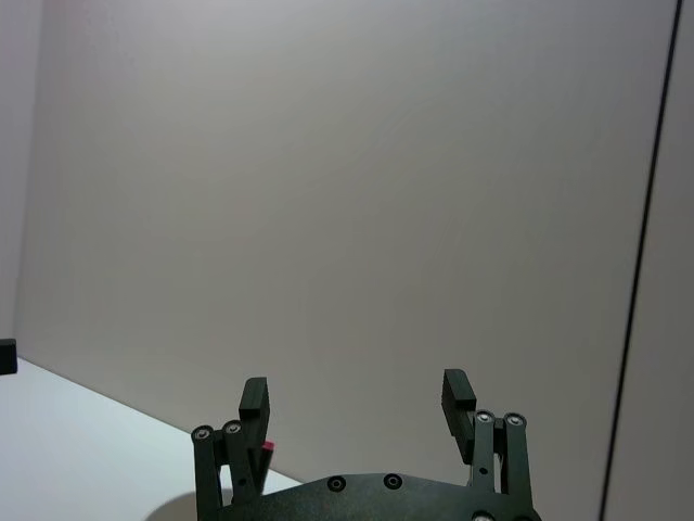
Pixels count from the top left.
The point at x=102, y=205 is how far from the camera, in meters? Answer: 0.711 m
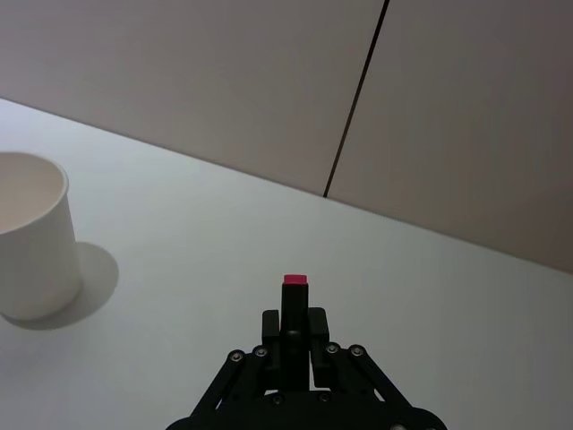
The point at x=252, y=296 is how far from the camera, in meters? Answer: 0.338 m
